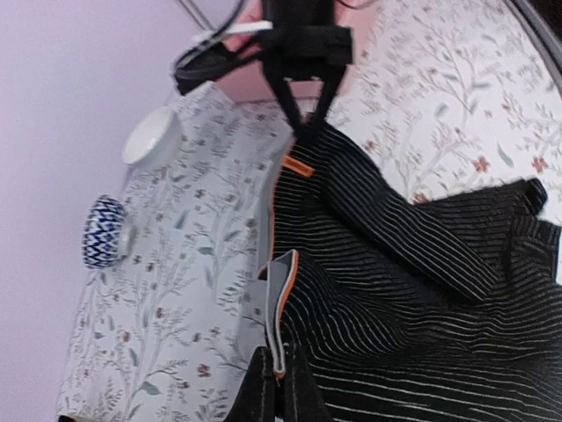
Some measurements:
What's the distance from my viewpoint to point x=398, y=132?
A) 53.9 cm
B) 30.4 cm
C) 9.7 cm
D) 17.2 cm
B
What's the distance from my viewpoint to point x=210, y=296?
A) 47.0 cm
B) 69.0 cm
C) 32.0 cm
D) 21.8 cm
C
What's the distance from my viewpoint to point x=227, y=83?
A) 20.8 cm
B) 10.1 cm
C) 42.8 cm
C
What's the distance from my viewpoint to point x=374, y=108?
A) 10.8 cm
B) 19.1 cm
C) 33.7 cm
C
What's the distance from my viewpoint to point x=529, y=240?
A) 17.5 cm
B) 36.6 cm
A
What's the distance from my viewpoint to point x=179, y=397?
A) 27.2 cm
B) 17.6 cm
A
